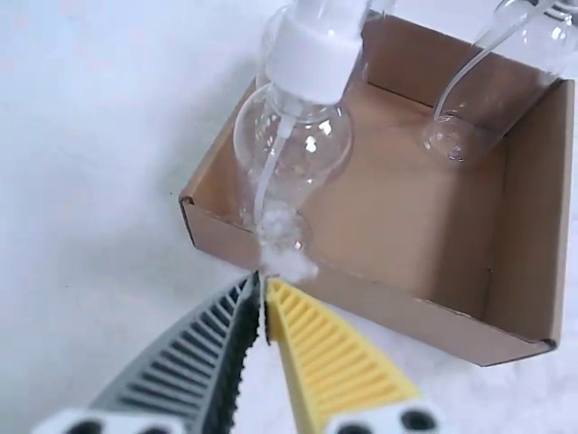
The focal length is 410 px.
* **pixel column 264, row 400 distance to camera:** 18.1 centimetres
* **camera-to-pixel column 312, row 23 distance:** 10.5 centimetres
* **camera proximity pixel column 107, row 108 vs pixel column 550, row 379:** Pixel column 550, row 379
